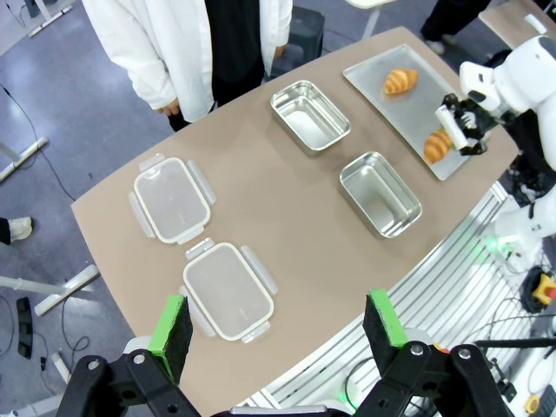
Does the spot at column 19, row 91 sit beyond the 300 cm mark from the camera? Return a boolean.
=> False
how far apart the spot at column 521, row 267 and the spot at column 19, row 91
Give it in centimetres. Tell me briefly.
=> Close to 321.1 cm.
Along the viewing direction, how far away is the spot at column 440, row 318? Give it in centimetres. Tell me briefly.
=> It's roughly 77.6 cm from the lens.
